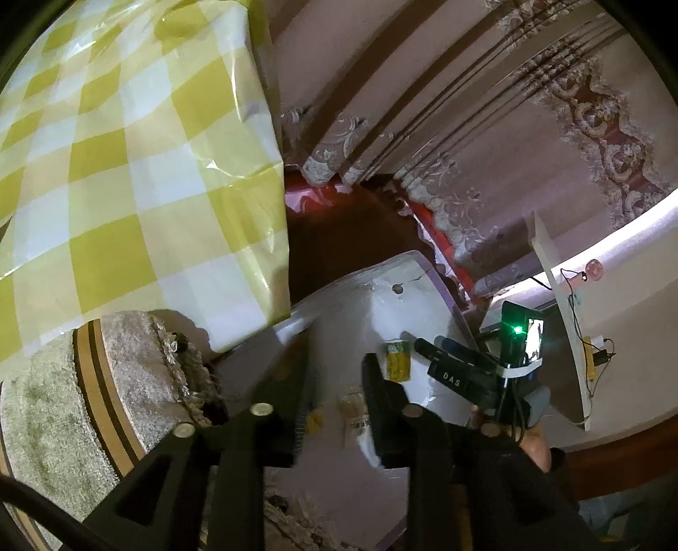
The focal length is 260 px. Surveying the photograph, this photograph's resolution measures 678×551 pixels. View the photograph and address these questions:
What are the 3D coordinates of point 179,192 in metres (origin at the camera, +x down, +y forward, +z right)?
(-0.075, 0.161, -0.117)

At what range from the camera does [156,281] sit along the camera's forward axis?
0.137 meters

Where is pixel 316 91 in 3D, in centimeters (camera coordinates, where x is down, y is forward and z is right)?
(-54.8, 55.9, -5.1)

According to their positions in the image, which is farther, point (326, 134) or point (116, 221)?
point (326, 134)

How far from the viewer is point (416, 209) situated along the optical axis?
152.6 centimetres

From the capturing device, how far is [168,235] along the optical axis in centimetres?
14.9

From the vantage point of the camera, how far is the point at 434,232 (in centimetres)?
150.1

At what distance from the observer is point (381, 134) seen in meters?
0.876

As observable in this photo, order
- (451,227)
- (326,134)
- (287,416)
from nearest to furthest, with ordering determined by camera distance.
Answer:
(287,416), (326,134), (451,227)

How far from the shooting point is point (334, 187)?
1284mm

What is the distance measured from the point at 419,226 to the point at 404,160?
48.7cm

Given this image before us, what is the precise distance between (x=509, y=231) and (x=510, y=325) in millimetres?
1214

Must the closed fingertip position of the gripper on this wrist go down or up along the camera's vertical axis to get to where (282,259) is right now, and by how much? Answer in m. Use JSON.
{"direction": "up", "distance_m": 0.059}

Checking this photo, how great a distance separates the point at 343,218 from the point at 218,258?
1.130 meters

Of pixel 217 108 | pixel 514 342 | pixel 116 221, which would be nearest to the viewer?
pixel 116 221

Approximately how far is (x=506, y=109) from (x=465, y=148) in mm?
323

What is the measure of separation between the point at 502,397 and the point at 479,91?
3.563ft

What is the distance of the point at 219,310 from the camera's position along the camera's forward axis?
6.13 inches

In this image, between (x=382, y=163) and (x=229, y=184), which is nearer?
(x=229, y=184)

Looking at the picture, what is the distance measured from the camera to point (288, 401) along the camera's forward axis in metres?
0.077

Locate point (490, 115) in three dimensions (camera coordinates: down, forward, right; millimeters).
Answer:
(-781, 803, 685)

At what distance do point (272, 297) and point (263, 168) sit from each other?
0.105m

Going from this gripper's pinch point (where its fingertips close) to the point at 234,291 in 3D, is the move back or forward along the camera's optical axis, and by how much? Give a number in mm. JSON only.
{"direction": "forward", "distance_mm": 35}

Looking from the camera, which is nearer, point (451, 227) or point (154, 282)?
point (154, 282)

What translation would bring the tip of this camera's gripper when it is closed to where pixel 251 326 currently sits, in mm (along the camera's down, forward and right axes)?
(-12, 36, -55)

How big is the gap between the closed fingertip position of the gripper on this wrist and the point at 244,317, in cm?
7.1

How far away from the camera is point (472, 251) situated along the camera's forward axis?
1.359 m
